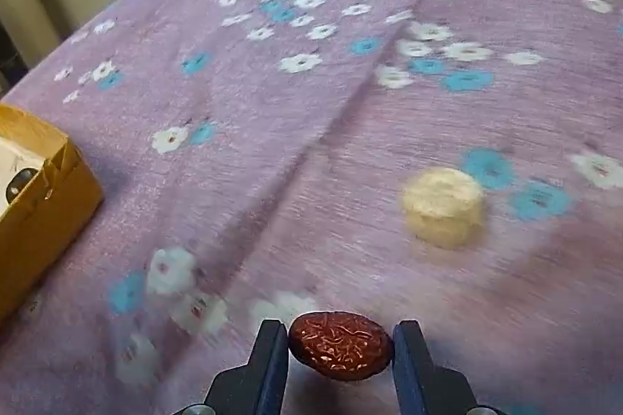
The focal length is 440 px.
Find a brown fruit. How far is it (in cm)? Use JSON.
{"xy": [347, 347], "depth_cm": 11.5}
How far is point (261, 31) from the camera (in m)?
0.302
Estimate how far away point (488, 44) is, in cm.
23.6
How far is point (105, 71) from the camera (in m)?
0.323
